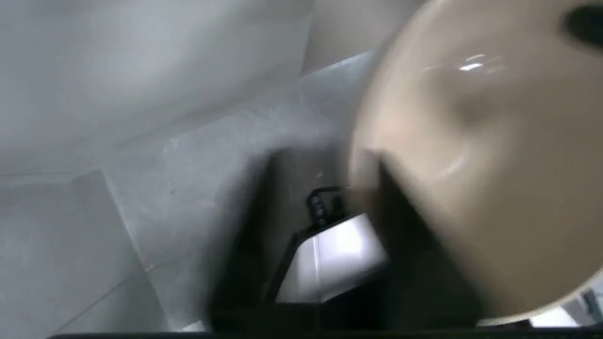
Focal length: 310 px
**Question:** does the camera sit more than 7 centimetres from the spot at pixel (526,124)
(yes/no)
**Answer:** Yes.

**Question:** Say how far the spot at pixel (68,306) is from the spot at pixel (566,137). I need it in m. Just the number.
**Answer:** 0.577

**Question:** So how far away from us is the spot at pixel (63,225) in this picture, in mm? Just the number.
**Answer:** 476

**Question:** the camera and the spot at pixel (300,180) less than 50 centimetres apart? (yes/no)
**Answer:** No.

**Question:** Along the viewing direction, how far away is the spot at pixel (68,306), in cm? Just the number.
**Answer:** 43.0

